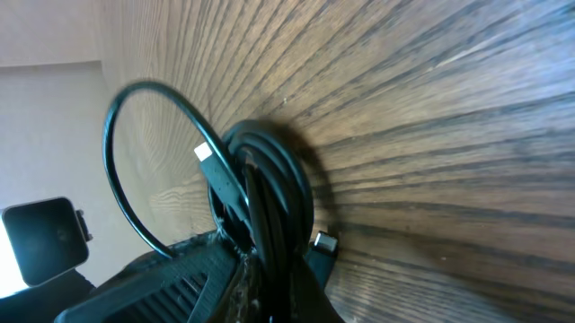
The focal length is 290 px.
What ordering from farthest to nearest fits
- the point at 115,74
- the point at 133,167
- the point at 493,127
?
1. the point at 133,167
2. the point at 115,74
3. the point at 493,127

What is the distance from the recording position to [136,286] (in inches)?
5.27

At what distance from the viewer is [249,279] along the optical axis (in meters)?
0.072

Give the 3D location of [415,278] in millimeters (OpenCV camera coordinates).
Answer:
(40, 36, 89)

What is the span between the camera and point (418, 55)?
6.8cm

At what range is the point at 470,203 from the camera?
0.223ft

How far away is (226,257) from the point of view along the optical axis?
136 mm

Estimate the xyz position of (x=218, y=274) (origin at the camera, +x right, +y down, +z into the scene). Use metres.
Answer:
(-0.031, 0.053, 0.135)

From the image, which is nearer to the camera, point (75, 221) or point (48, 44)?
point (75, 221)

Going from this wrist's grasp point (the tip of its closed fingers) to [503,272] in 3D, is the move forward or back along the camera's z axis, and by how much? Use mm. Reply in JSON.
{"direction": "back", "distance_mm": 28}

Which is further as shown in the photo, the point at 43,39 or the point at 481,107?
the point at 43,39

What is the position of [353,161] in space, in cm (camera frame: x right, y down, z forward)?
(2.3, 0.0, 9.6)

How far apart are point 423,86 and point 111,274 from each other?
3.052 feet

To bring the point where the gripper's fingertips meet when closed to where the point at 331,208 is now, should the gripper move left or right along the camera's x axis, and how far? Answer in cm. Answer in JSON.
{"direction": "right", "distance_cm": 1.8}

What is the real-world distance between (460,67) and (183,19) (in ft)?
0.568

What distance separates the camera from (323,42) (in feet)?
0.301

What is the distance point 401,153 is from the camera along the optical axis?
8.0cm

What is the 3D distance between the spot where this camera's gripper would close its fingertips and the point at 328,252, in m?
0.027

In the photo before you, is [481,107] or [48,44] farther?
[48,44]

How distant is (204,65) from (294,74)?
0.296ft

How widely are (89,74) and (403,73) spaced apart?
939 millimetres

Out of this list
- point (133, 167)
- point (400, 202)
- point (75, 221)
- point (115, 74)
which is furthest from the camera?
point (133, 167)

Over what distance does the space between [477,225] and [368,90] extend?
4.4cm

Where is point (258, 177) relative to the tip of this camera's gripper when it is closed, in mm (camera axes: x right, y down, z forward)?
(-10, -28, 13)

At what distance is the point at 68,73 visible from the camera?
767 millimetres

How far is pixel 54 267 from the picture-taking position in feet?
0.528
